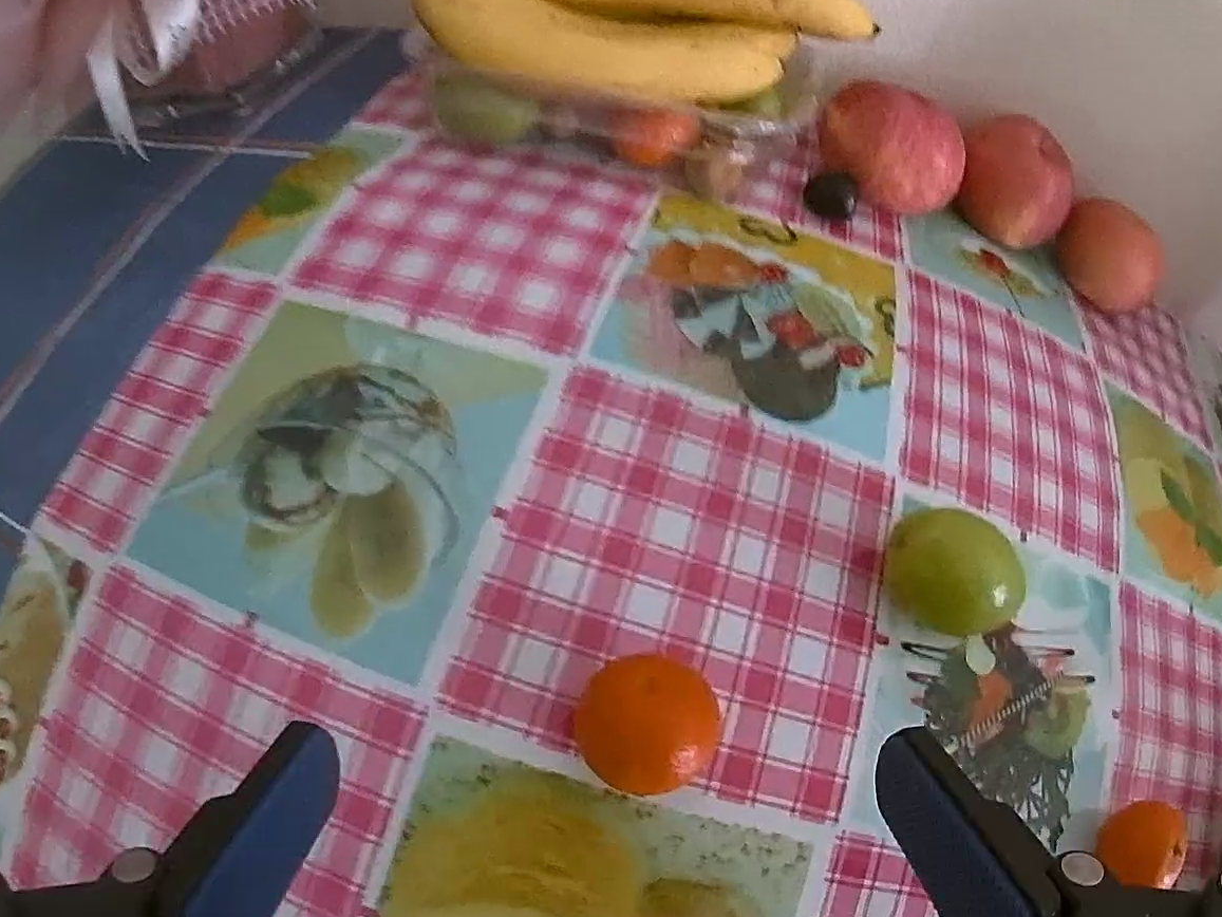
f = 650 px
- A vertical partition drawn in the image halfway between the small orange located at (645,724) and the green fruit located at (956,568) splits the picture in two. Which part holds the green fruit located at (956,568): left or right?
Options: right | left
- right
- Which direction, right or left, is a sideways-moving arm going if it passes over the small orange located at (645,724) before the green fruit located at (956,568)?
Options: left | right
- right
